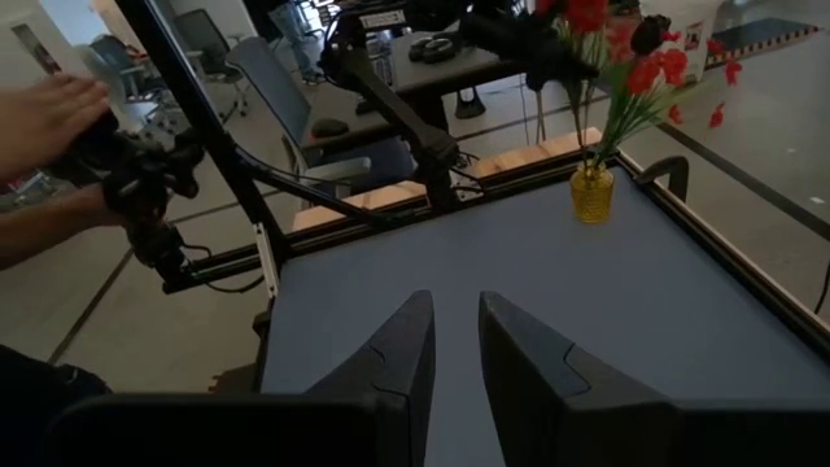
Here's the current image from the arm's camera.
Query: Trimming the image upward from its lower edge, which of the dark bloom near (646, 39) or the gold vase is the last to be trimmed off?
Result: The dark bloom.
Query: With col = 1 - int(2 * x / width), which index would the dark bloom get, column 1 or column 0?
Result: Column 0.
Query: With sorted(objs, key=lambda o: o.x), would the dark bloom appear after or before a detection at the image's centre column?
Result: After.
